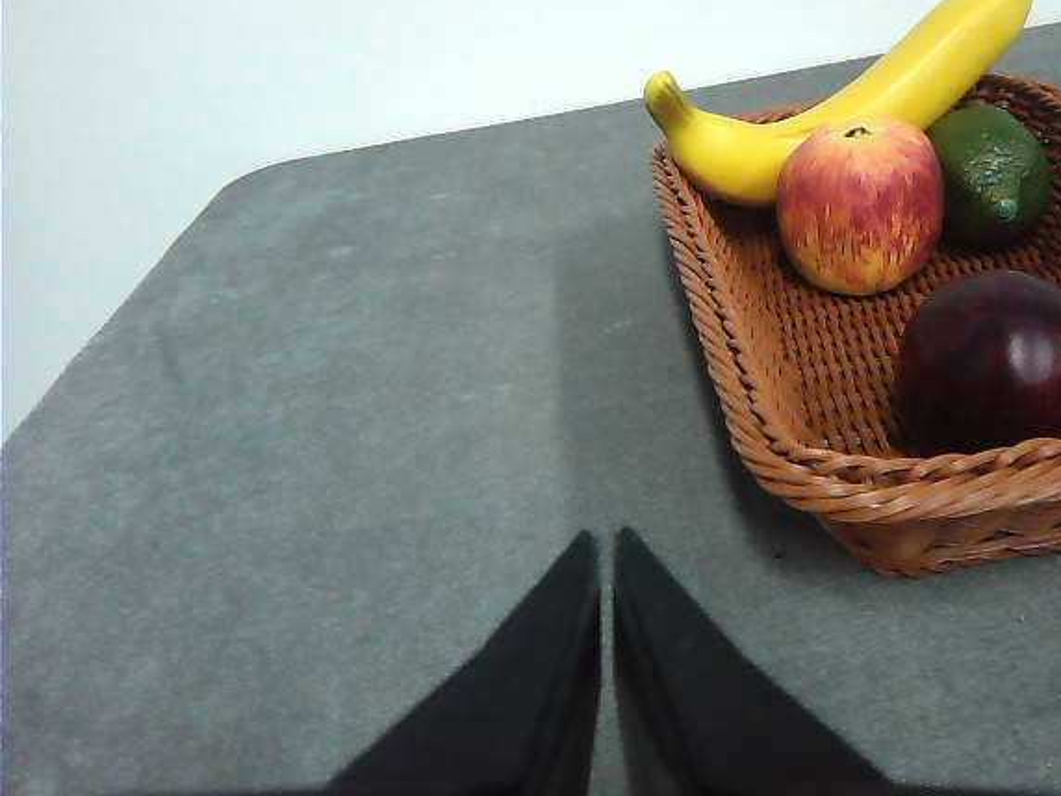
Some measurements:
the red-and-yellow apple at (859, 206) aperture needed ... 7 cm
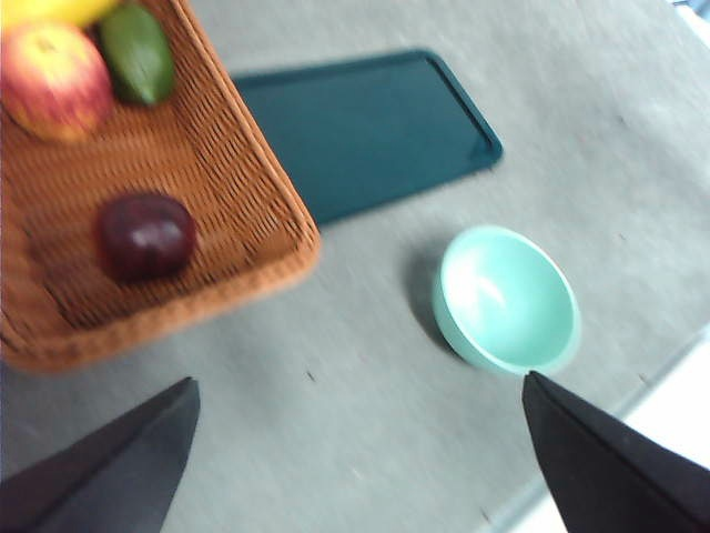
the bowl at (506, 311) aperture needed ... 12 cm
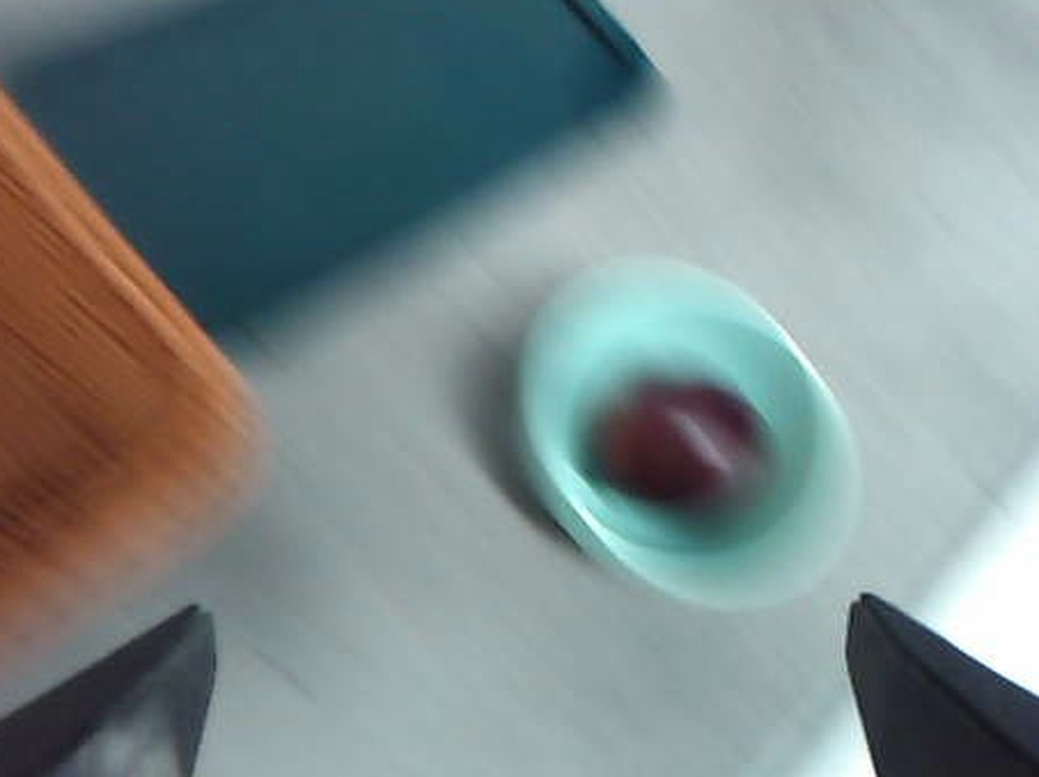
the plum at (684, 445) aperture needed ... 7 cm
